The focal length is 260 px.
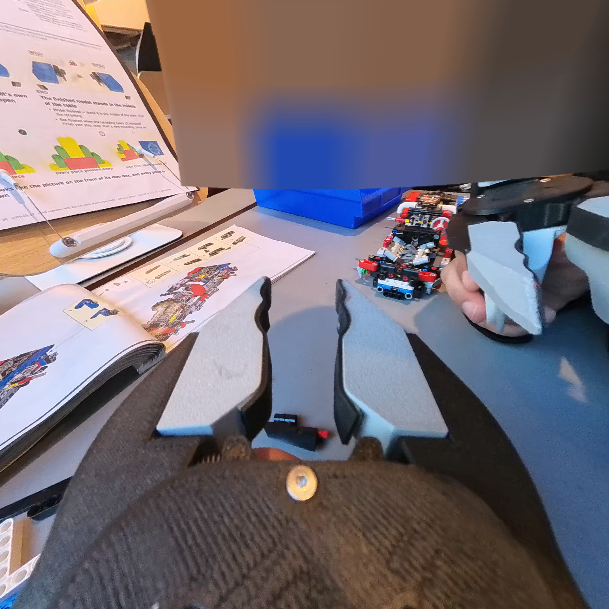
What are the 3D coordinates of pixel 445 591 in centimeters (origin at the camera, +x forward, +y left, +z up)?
(3.8, -2.1, -4.3)

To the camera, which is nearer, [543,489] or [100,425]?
[543,489]

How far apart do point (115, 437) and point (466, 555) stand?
0.245 ft

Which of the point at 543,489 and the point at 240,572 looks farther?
the point at 543,489

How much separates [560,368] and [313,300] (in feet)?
0.744

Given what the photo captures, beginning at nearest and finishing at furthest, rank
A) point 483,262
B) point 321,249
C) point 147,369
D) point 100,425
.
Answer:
point 483,262
point 100,425
point 147,369
point 321,249

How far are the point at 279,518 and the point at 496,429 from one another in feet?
0.181

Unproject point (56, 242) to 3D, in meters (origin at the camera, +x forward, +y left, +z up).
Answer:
(0.294, 0.284, 0.072)

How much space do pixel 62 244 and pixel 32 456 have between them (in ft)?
0.732

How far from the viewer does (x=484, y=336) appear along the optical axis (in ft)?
0.789

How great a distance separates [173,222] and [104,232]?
0.800 ft

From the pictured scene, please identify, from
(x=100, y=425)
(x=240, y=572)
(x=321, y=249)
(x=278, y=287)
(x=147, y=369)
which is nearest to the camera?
(x=240, y=572)

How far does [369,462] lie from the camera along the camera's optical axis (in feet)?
0.173

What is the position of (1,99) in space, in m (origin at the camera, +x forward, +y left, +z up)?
(0.289, 0.343, 0.232)

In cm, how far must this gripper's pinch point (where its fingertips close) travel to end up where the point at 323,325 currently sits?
12.3

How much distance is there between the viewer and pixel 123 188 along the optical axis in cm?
36.3

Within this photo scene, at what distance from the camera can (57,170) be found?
0.313 m

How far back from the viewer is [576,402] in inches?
7.31

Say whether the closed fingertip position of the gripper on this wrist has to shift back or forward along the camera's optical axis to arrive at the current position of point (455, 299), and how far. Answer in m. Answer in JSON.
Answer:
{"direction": "forward", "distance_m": 0.046}

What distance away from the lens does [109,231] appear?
32.8 centimetres

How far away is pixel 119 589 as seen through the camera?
1.50 inches

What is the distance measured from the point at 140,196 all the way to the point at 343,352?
426 mm

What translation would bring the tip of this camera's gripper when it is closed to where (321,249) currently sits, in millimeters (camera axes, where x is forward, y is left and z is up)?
(250, -26, 72)

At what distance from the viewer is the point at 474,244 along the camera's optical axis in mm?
157

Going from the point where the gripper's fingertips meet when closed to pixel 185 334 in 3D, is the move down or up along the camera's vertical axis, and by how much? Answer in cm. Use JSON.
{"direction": "down", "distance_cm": 4.6}

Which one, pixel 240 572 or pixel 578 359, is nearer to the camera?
pixel 240 572

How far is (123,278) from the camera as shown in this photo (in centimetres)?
36.4
